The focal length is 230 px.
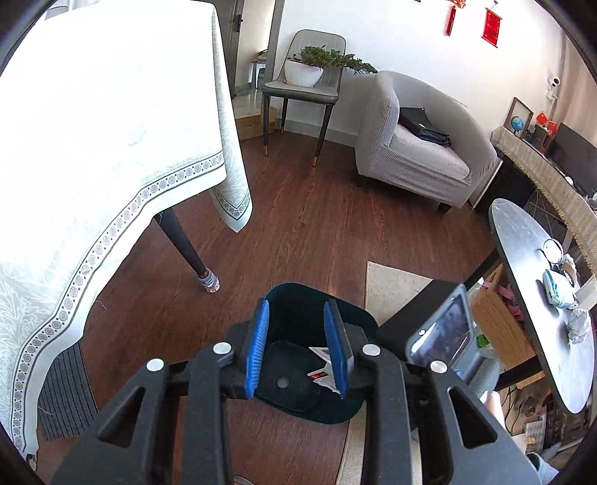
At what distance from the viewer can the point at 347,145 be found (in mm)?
1601

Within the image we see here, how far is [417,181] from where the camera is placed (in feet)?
3.36

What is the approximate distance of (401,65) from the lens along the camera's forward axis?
106.0 cm

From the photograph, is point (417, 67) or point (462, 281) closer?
point (462, 281)

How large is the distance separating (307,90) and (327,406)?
1.30 meters

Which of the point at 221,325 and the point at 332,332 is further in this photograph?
the point at 221,325

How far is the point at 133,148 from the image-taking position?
7.44 inches

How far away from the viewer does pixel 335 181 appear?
3.988 feet

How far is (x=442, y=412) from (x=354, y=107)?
1.68 metres

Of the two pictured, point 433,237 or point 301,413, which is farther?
point 433,237

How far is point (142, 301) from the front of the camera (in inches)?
23.63

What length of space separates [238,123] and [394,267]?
4.526 feet

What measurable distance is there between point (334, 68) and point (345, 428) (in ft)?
5.62

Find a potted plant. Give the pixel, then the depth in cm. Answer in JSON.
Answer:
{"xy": [302, 75], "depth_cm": 100.8}

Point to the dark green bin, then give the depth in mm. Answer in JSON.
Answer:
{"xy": [298, 299], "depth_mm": 446}

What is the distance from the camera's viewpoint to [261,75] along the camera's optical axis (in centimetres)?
265.5

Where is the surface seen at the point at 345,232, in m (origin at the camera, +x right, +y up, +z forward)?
(0.199, 0.041, 0.952)

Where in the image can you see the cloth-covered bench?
(93, 131)

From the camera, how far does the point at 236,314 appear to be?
64.4cm

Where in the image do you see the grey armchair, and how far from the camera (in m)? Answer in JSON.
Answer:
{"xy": [422, 134], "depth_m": 0.993}

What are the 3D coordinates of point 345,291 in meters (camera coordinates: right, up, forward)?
(0.160, -0.166, 0.757)
